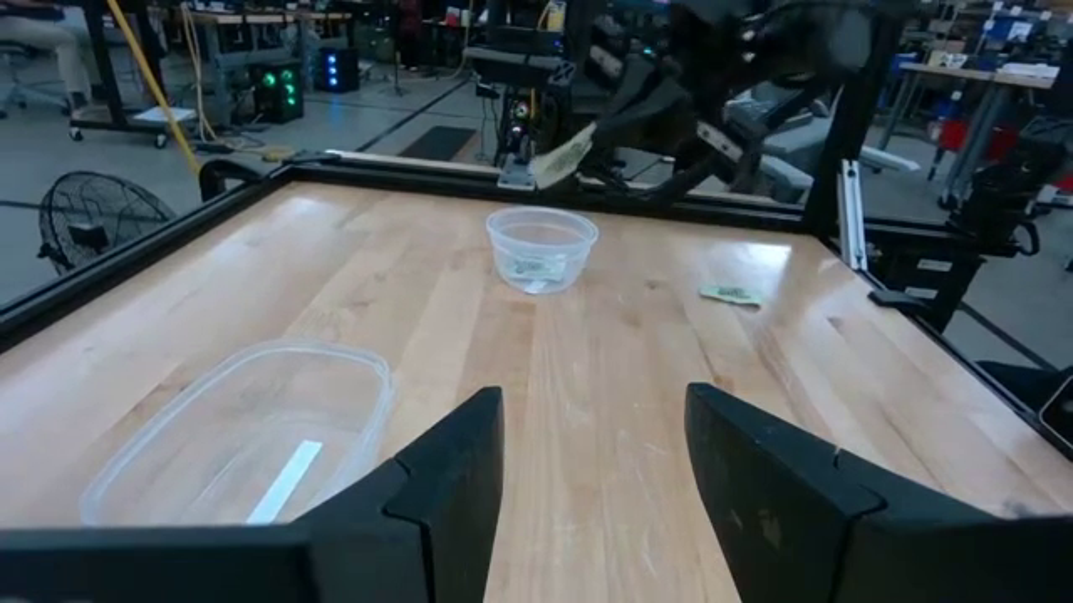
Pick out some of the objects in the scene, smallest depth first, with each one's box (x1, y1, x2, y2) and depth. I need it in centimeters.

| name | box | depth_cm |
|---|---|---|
| clear plastic container | [80, 340, 394, 526] | 32.5 |
| clear plastic container | [486, 208, 599, 295] | 49.0 |
| green packet | [506, 256, 567, 281] | 50.5 |
| green packet | [699, 285, 761, 307] | 55.0 |
| black fan | [39, 171, 176, 273] | 160.5 |
| black computer tower | [250, 62, 303, 124] | 374.9 |
| black computer tower | [314, 49, 360, 92] | 432.7 |

